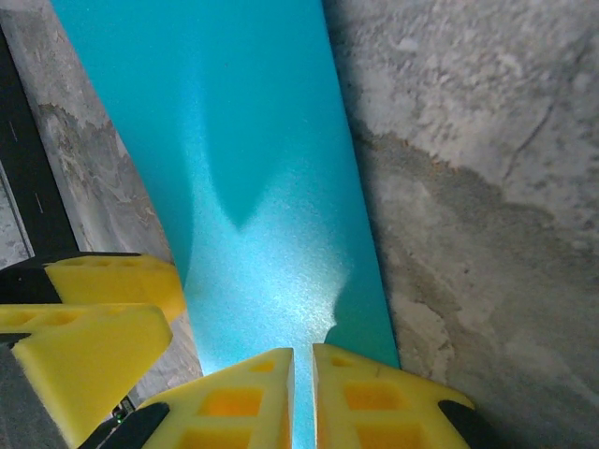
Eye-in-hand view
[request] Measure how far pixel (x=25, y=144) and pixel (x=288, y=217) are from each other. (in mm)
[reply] 430 mm
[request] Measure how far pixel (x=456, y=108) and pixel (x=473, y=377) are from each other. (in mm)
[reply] 45 mm
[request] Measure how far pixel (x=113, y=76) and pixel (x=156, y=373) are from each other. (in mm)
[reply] 217 mm
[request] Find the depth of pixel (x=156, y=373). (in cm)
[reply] 27.2 cm
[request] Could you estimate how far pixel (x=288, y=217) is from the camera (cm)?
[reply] 8.7 cm
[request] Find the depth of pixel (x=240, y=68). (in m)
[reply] 0.083 m
